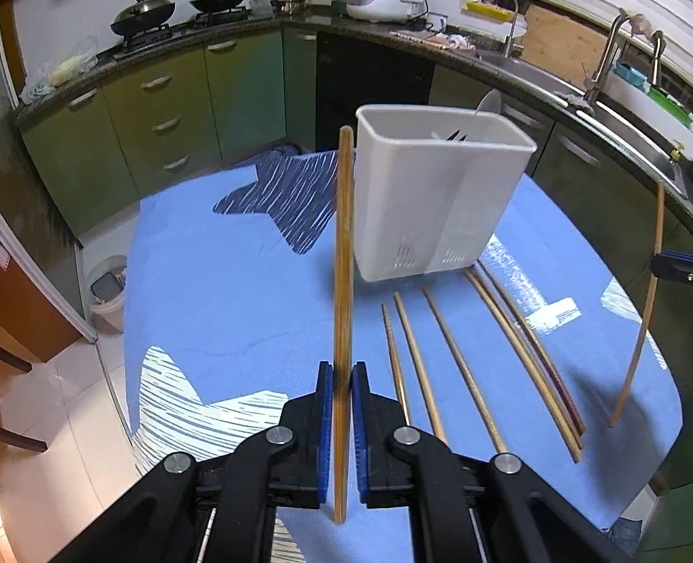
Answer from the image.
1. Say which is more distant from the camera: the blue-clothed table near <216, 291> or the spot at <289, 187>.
spot at <289, 187>
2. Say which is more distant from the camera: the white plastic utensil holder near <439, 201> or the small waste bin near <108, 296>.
small waste bin
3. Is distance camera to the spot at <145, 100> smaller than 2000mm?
Yes
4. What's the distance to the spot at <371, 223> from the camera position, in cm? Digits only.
26.1
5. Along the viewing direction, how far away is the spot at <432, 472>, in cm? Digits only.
6.1
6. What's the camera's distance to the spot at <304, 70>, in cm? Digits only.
128.6
